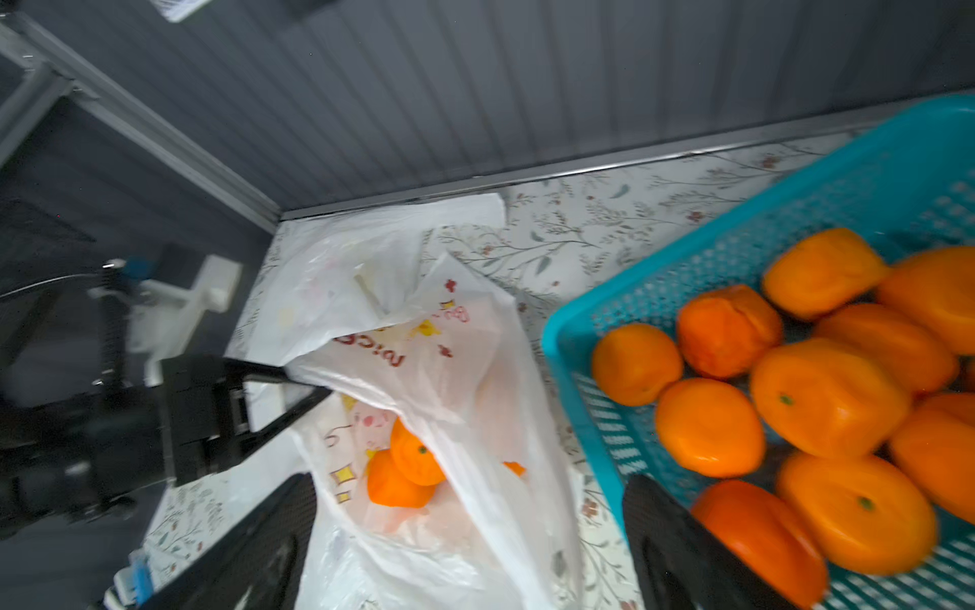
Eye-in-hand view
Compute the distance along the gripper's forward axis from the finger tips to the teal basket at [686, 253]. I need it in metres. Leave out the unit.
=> 0.203
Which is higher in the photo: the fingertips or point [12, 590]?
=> the fingertips
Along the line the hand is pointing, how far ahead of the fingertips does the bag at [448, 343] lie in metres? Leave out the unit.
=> 0.228
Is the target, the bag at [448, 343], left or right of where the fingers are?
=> left
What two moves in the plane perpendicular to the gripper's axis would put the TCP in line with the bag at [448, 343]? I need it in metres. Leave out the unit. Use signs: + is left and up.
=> 0.027, -0.104
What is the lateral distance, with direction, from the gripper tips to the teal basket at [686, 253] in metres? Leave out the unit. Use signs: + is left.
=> -0.172
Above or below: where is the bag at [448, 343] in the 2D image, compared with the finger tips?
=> above
